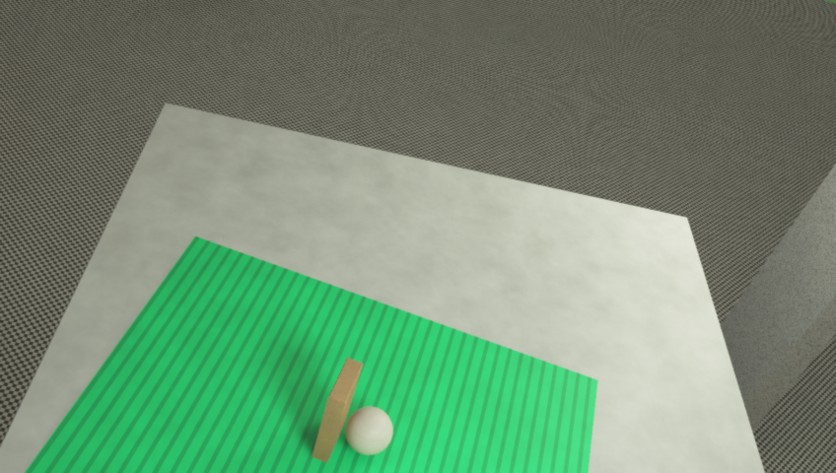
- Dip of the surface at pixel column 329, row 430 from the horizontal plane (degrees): 90
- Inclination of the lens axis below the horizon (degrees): 41
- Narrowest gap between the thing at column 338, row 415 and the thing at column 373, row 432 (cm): 0.4
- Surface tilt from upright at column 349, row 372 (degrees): 90
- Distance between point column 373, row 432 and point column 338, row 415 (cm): 6.7
